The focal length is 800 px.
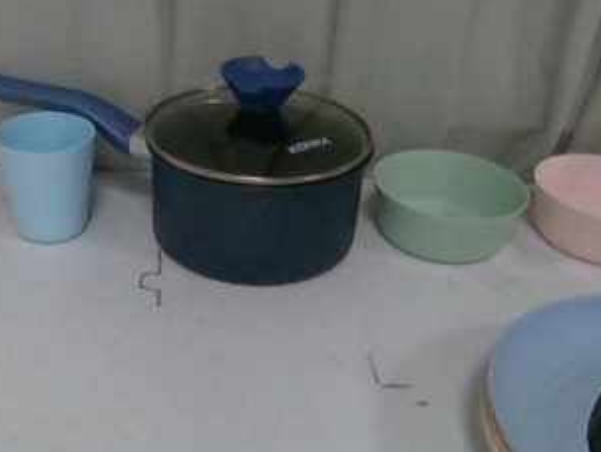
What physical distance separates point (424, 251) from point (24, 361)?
12.20 inches

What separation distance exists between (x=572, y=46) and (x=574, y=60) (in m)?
0.01

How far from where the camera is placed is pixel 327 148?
1.864 feet

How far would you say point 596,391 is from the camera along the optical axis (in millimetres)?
500

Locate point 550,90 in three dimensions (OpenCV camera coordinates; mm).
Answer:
(204, -113, 700)

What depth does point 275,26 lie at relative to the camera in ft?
2.07

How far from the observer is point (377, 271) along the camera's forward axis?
613mm

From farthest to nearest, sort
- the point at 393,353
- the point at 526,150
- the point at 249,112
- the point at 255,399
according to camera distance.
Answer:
1. the point at 526,150
2. the point at 249,112
3. the point at 393,353
4. the point at 255,399

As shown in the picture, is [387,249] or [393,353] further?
[387,249]

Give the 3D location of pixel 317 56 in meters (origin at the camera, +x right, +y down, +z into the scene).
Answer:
(0.012, -0.136, 0.649)

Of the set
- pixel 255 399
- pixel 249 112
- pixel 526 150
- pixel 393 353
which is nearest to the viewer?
pixel 255 399

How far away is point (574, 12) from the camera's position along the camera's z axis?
2.147 feet

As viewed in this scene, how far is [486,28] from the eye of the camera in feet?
2.17

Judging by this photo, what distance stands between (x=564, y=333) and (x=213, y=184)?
0.24 meters

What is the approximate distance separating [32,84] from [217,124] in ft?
0.53

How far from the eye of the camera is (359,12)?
62.3 cm

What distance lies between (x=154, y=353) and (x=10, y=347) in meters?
0.09

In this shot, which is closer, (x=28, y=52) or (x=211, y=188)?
(x=211, y=188)

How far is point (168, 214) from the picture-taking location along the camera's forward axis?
57.4 centimetres

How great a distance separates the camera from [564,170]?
0.71m

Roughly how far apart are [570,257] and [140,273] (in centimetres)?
33.6

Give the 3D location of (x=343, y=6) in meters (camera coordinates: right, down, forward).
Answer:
(0.031, -0.168, 0.621)

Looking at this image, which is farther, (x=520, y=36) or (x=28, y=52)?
(x=520, y=36)
